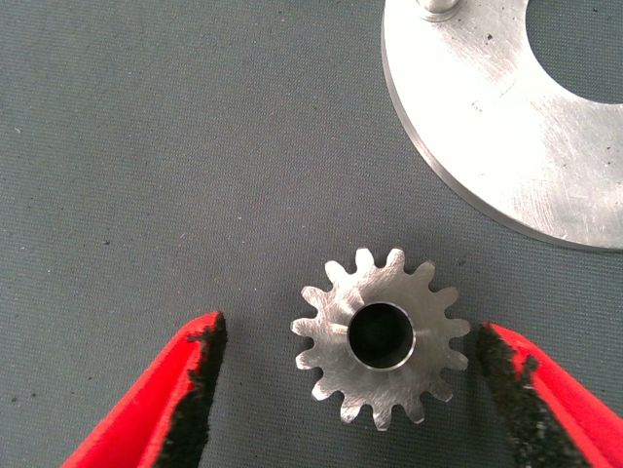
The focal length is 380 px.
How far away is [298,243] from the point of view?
113mm

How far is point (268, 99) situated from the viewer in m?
0.12

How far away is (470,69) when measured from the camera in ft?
0.36

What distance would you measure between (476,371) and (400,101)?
0.08 meters

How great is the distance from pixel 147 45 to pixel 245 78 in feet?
0.11

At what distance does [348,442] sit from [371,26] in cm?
12.6

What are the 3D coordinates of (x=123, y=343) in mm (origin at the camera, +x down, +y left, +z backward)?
(31, 57, -109)

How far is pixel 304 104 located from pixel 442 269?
0.07 metres

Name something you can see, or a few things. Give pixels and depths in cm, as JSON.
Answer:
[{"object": "disc", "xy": [487, 128], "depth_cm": 10.9}]

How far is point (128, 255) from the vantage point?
0.370 feet

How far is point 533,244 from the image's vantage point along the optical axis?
11.2 centimetres

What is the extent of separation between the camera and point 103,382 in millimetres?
108

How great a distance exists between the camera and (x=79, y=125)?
119 millimetres

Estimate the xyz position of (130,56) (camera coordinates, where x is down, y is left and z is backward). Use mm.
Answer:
(-59, 61, -121)

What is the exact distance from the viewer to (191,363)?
3.02 inches
